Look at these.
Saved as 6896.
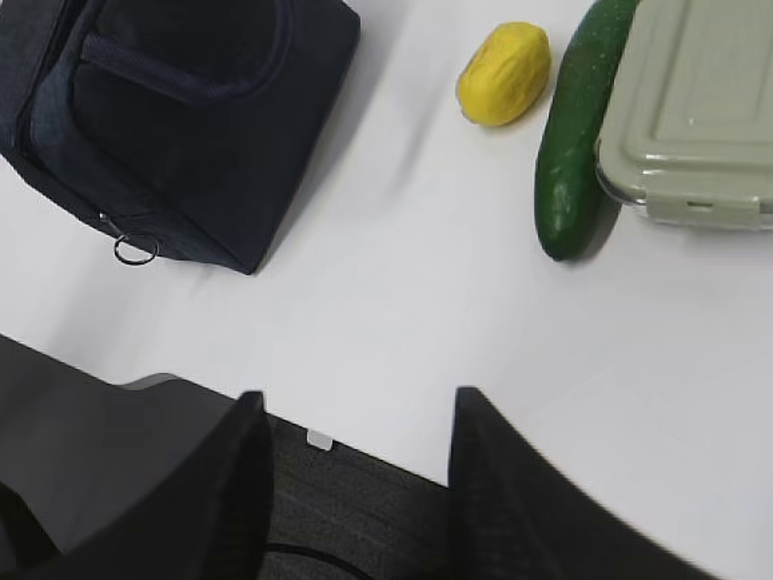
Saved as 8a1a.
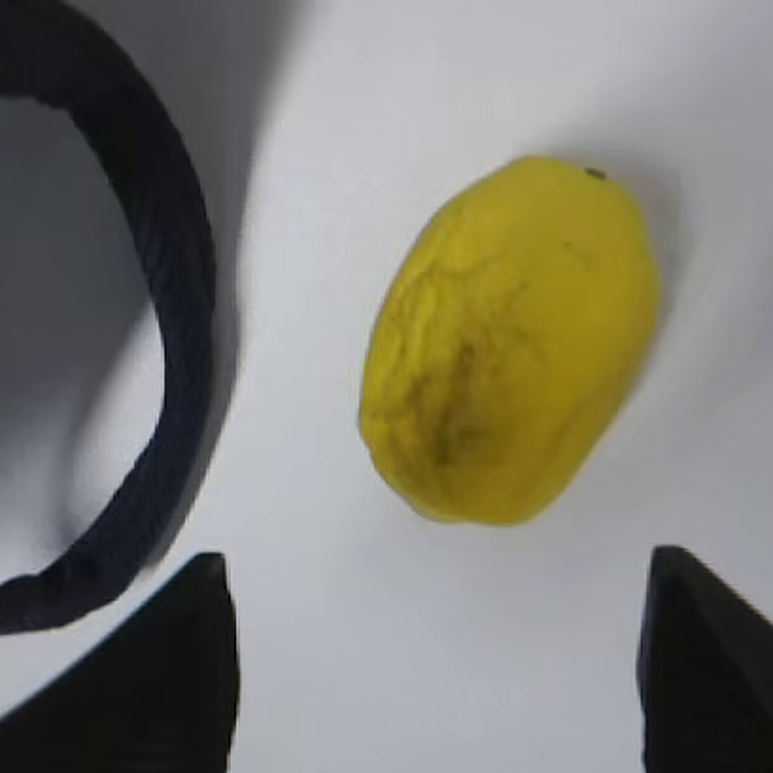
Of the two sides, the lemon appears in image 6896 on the right.
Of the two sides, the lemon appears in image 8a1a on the right.
